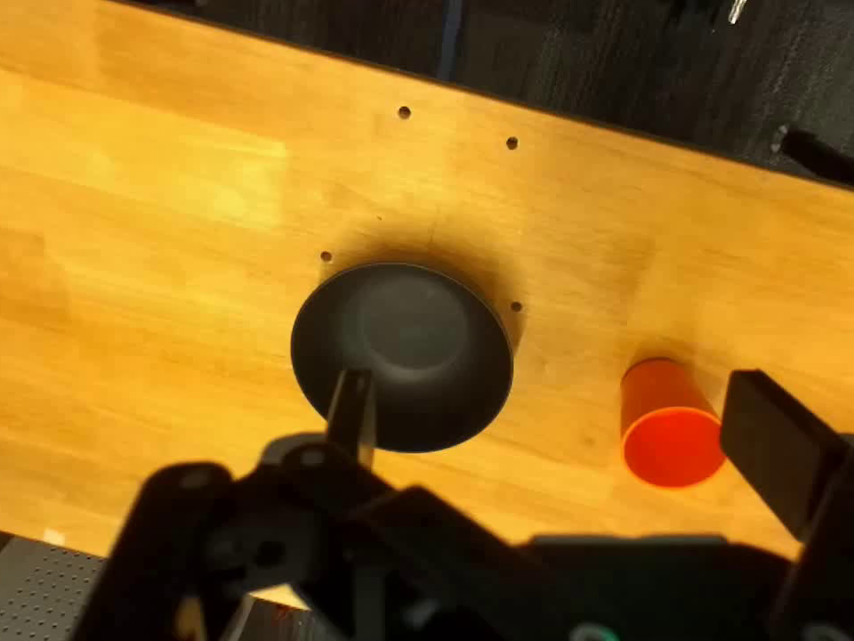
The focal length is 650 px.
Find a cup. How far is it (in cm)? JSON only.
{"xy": [671, 424], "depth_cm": 52.0}
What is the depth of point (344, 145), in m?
0.488
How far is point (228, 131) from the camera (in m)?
0.495
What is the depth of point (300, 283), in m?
0.551
